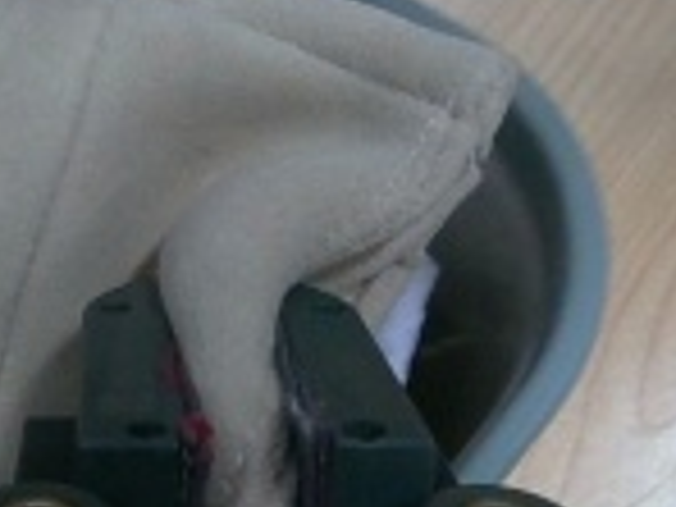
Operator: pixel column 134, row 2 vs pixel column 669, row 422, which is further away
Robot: pixel column 669, row 422
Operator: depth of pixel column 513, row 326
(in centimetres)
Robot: 12.9 centimeters
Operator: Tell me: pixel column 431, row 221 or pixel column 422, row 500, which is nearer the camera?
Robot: pixel column 422, row 500
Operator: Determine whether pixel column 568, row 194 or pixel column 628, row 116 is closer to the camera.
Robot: pixel column 568, row 194
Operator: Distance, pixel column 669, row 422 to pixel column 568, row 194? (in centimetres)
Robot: 9.9 centimeters
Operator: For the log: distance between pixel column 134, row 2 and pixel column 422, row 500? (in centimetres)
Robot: 8.1 centimeters
